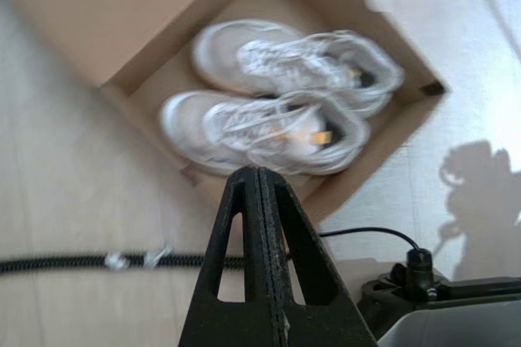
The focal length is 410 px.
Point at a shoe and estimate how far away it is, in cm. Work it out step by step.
Pixel: (255, 58)
Endpoints: (194, 42), (401, 82)
Span in the image = sqrt((401 - 194)^2 + (82 - 42)^2) = 211 px
Actual span ≈ 30.0 cm
Distance = focal length * actual span / span in the image = 410 * 30.0 / 211 = 58.3 cm
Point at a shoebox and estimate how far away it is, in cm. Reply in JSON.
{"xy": [118, 17], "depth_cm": 52.9}
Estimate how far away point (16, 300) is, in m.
0.622
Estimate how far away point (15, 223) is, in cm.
61.6
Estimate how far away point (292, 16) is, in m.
0.644
